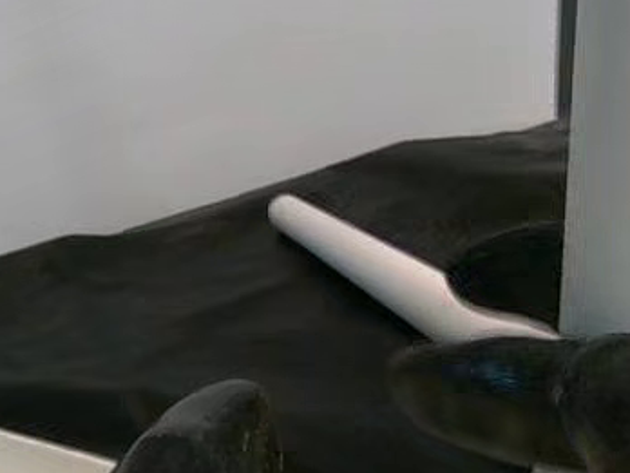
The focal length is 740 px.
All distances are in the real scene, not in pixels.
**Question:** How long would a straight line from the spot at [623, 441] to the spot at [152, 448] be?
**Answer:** 0.052 metres

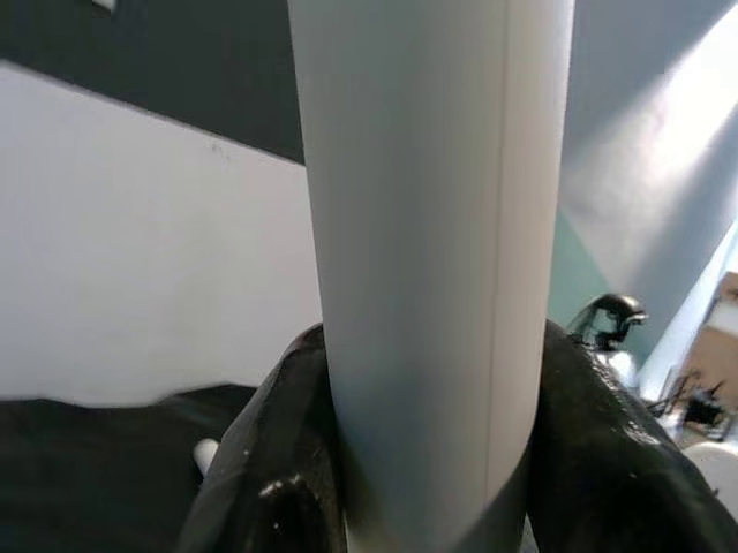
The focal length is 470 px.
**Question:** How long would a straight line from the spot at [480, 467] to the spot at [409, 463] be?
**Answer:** 0.009 metres

